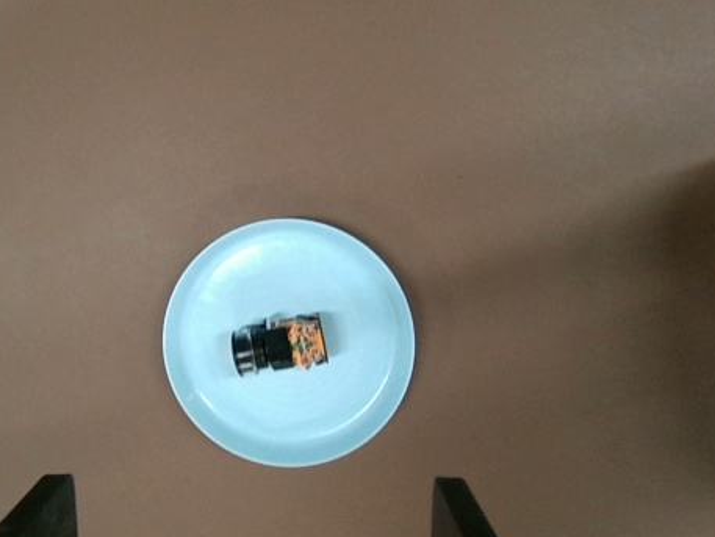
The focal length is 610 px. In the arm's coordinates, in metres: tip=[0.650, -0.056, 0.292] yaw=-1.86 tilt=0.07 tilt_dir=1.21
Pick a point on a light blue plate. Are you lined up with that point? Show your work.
Light blue plate: at (279, 266)
Spot straight below the gripper: (304, 337)
Offset right in the picture ≈ -0.019 m
Offset up in the picture ≈ 0.049 m
Picture right, in the arm's axes = (cos(yaw), sin(yaw)) = (cos(-1.86), sin(-1.86)) = (-0.285, -0.958)
Picture up, in the arm's axes = (-sin(yaw), cos(yaw)) = (0.958, -0.285)
Move = offset right × picture right + offset up × picture up = -0.019 × (-0.285, -0.958) + 0.049 × (0.958, -0.285) = (0.052, 0.004) m
New position = tip + move = (0.650, -0.056) + (0.052, 0.004) = (0.702, -0.052) m
Distance to move = √(0.052² + 0.004²) = 0.052 m
Lined up (within 0.02 m)? 0.052 ≥ 0.02, so no
